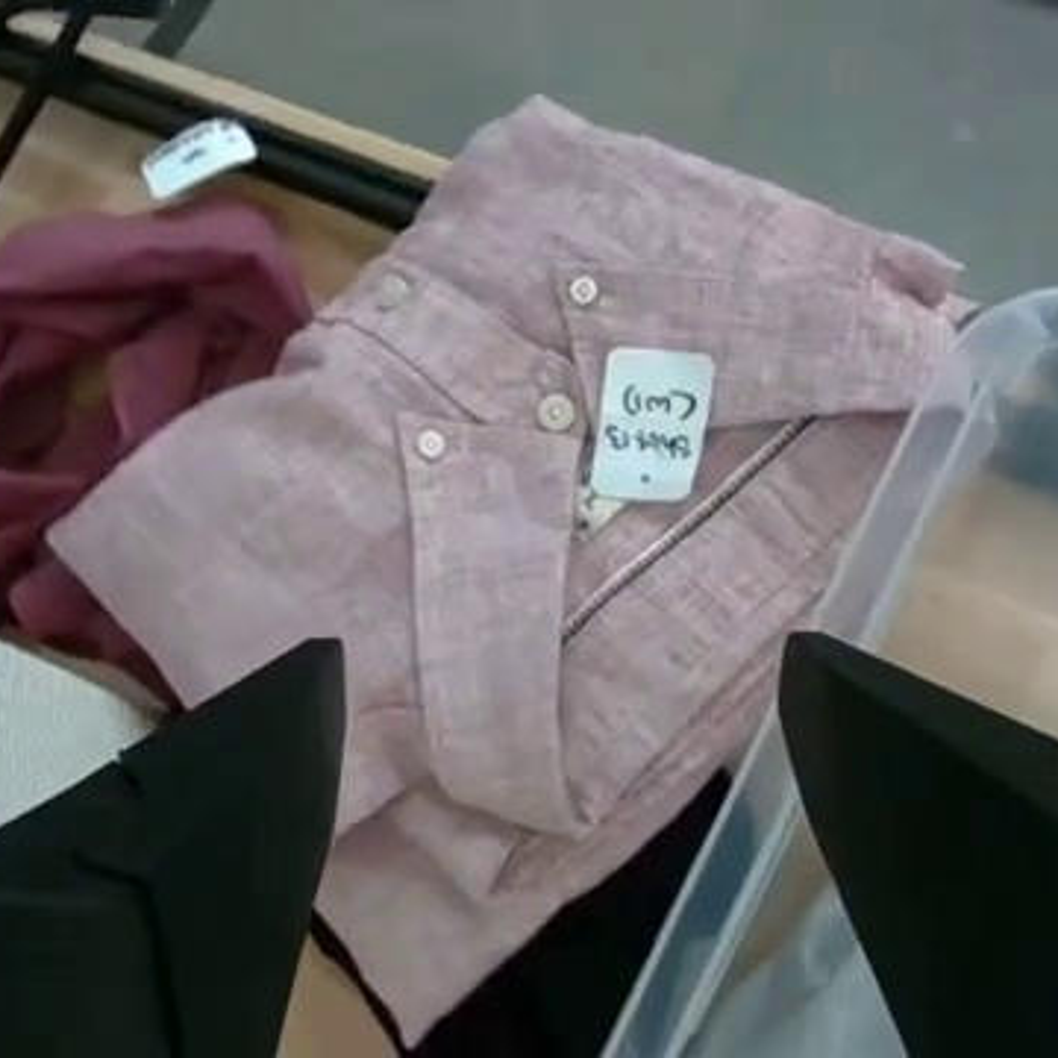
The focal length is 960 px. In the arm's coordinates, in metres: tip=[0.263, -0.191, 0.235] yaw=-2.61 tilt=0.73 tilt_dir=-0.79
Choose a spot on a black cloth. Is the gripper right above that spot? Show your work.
Black cloth: pixel (530, 985)
Going straight down, the gripper lands at: (671, 801)
Error right in the picture ~ -0.050 m
Error up in the picture ~ -0.056 m
Picture right, in the arm's axes = (cos(yaw), sin(yaw)) = (cos(-2.61), sin(-2.61)) = (-0.862, -0.507)
Picture up, in the arm's axes = (-sin(yaw), cos(yaw)) = (0.507, -0.862)
Move = error right * picture right + error up * picture up = -0.050 * (-0.862, -0.507) + (-0.056) * (0.507, -0.862) = (0.015, 0.074) m
New position = tip + move = (0.263, -0.191) + (0.015, 0.074) = (0.278, -0.117) m
Distance to move = sqrt(0.015**2 + 0.074**2) = 0.076 m
Lined up (within 0.02 m)? 0.076 >= 0.02, so no
